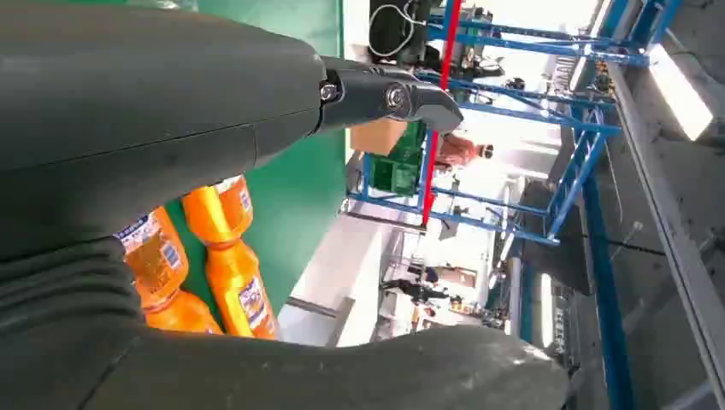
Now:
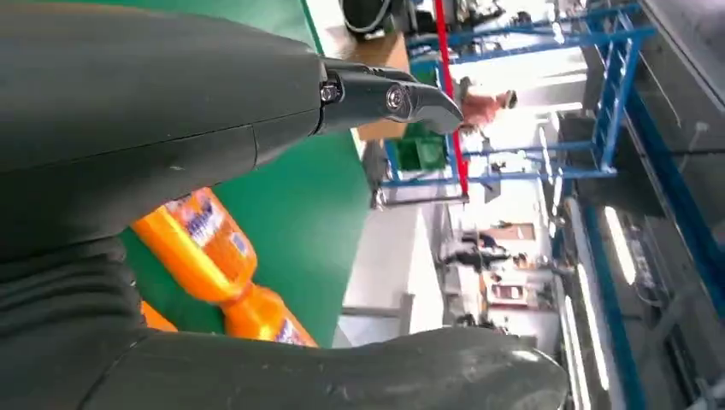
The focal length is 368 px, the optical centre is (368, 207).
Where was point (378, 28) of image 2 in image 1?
[393, 58]
